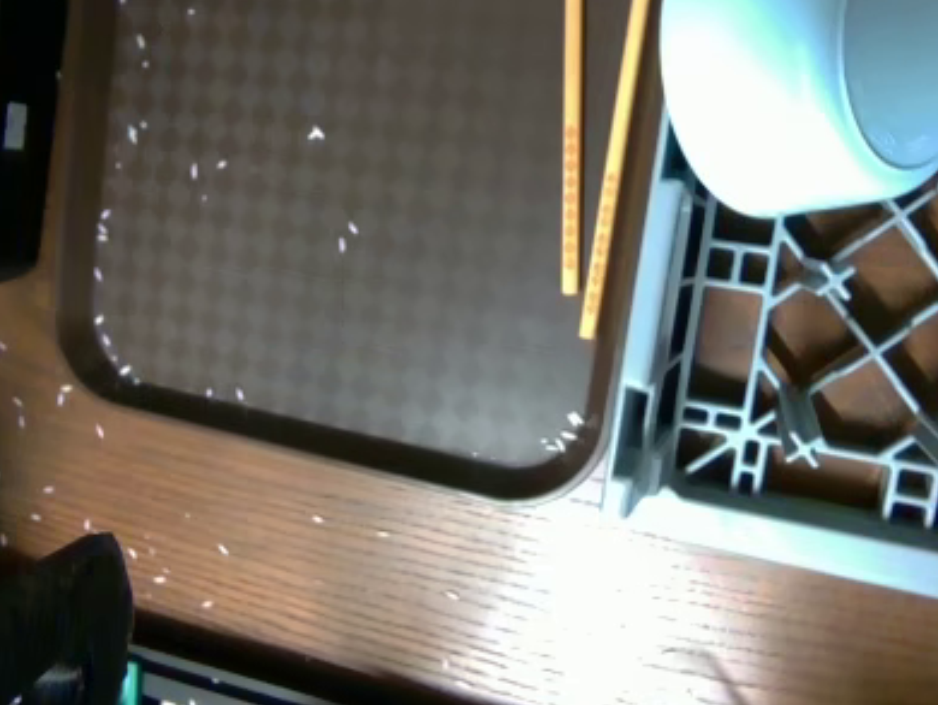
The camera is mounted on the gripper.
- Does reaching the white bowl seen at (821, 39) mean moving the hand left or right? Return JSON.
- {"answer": "right"}
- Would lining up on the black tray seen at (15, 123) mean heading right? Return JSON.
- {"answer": false}
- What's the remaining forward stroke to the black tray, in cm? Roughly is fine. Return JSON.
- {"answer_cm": 32}
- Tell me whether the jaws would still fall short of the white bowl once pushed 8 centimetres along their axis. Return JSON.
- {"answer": true}
